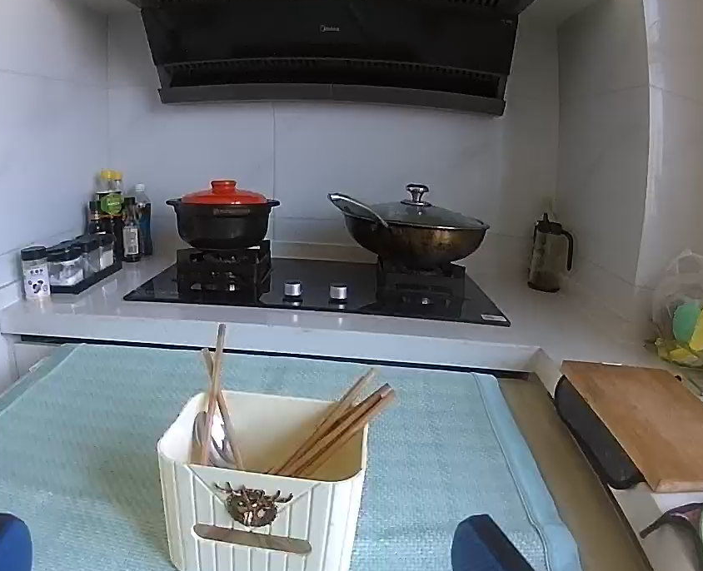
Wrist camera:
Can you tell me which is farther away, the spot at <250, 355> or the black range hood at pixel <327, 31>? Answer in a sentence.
As for the spot at <250, 355> and the black range hood at pixel <327, 31>, the farther away is the black range hood at pixel <327, 31>.
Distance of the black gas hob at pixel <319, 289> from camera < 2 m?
yep
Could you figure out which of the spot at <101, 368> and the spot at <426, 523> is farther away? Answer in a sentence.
Of the spot at <101, 368> and the spot at <426, 523>, the one farther from the camera is the spot at <101, 368>.
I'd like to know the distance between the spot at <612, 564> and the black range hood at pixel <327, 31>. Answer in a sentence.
The distance of the spot at <612, 564> from the black range hood at pixel <327, 31> is about 1.130 m.
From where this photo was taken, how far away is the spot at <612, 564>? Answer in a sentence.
Measured from the camera, the spot at <612, 564> is 0.417 m away.
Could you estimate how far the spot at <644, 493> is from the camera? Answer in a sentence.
The image puts the spot at <644, 493> at a depth of 0.440 m.
